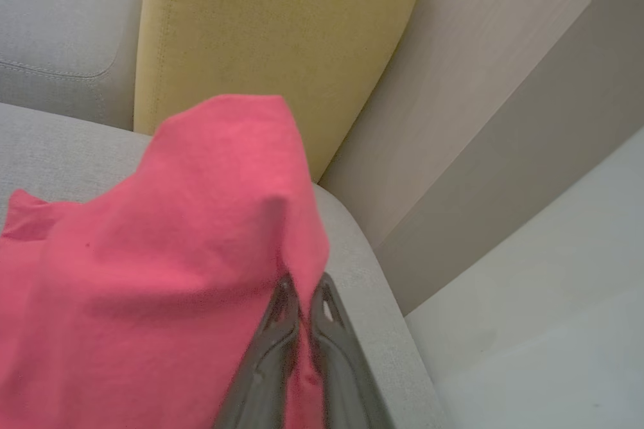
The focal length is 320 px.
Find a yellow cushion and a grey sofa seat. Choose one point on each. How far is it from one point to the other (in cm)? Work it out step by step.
Yellow cushion: pixel (302, 50), depth ≈ 37.7 cm
Grey sofa seat: pixel (36, 53), depth ≈ 39.2 cm
Gap in the image plane ≈ 34.5 cm
Depth gap = 39.2 - 37.7 = 1.5 cm
Total distance = √(gap in the image plane² + depth gap²) = √(34.5² + 1.5²) = 34.5 cm
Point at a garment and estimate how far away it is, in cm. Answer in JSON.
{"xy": [47, 336], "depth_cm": 11.9}
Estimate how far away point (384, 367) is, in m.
0.29
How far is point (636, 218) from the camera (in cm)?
39.3
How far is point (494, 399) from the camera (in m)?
0.55
